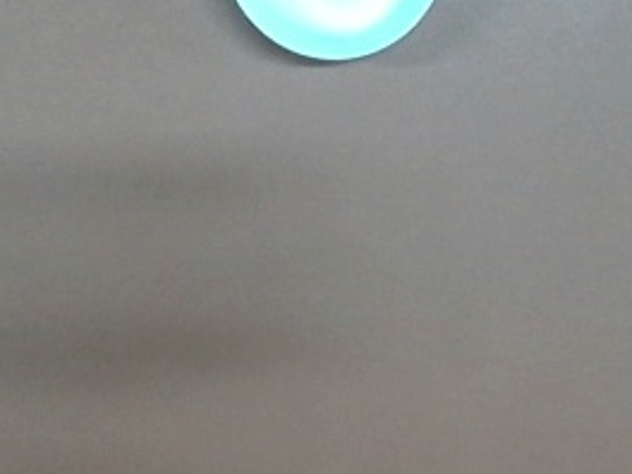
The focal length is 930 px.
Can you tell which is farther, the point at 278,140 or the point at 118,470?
the point at 118,470

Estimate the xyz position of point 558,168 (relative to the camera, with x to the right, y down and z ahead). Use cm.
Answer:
(14.6, -4.1, 55.6)

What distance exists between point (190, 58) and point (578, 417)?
0.330 meters

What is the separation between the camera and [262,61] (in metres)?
0.551

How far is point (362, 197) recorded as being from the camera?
0.565 meters

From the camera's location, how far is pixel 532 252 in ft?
1.861

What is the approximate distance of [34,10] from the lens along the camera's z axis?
0.549 metres

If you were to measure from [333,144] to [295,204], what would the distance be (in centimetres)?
4.3

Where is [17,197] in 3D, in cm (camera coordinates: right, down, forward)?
(-18.2, -2.4, 57.3)

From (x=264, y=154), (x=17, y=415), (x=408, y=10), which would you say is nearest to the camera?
(x=408, y=10)

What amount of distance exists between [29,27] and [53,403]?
0.771ft

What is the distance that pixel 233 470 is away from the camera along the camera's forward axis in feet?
1.984

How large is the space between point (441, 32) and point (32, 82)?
0.796 ft

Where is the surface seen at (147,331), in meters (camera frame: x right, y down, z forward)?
(-0.106, 0.060, 0.588)

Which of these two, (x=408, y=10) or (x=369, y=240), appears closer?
(x=408, y=10)

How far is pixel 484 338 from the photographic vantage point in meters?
0.579

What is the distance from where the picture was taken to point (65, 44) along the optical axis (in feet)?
1.813

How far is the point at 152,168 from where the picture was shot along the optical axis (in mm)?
566

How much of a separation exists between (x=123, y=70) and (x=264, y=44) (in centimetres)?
8.5

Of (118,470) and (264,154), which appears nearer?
(264,154)

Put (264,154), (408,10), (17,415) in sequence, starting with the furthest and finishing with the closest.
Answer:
(17,415), (264,154), (408,10)

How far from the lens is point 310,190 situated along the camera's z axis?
0.565 m

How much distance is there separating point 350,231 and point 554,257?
0.126 metres
